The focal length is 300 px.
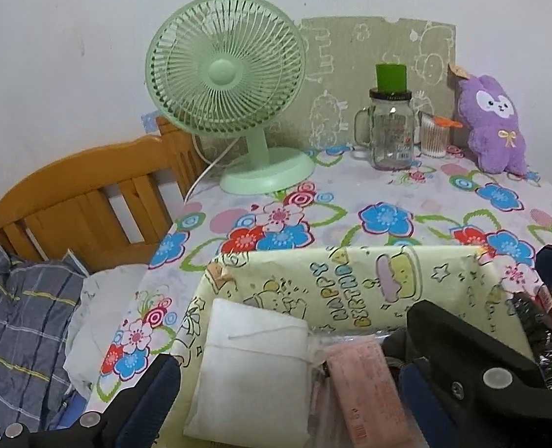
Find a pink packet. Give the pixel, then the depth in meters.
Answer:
(372, 398), 0.165 meters

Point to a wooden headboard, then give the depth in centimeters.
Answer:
(85, 207), 70.8 centimeters

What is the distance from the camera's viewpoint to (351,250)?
192mm

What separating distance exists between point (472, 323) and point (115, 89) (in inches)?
29.14

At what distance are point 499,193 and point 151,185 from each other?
0.72 m

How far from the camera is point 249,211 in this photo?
456 mm

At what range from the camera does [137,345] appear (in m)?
0.27

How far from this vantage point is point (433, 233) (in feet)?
1.11

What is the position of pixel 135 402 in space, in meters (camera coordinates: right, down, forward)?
(-0.043, 0.050, 0.070)

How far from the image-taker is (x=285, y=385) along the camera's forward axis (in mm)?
151

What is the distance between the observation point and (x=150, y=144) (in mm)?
610

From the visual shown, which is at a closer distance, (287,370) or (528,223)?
(287,370)

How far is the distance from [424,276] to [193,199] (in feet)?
1.41

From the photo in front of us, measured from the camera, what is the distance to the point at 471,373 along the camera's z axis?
5.7 centimetres

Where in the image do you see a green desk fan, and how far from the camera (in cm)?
(232, 94), 36.9 cm

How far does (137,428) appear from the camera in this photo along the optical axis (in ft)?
0.21

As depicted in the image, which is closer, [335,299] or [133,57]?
[335,299]

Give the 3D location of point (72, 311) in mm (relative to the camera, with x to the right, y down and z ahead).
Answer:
(-529, 199, 627)

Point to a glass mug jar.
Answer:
[387, 133]

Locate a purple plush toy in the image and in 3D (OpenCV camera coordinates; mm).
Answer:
(492, 126), at (396, -203, 439)

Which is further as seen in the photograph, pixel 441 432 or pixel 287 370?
pixel 287 370

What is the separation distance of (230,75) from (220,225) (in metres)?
0.21

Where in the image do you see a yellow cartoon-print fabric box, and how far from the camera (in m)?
(335, 285), 0.202 m
